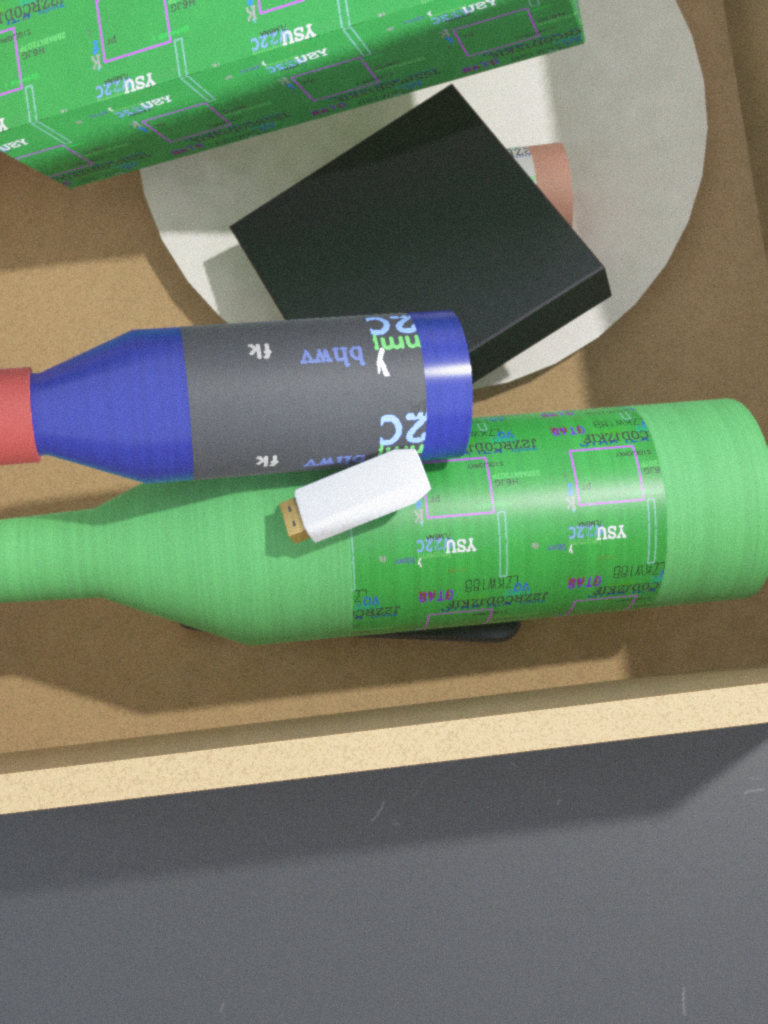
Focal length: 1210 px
From where this photo was taken, how far away is the bottle seen at <247, 398>?
Options: 590 millimetres | 369 millimetres | 942 millimetres
369 millimetres
Depth-wise, the plug seen at <355, 496> or the box seen at <427, 236>: which comes first?
Options: the box | the plug
the plug
Point <268, 505> vs point <348, 129>: is the first one nearer the camera?
Options: Yes | No
Yes
Does point <671, 252> appear deeper in the image than point <606, 575>?
Options: No | Yes
Yes
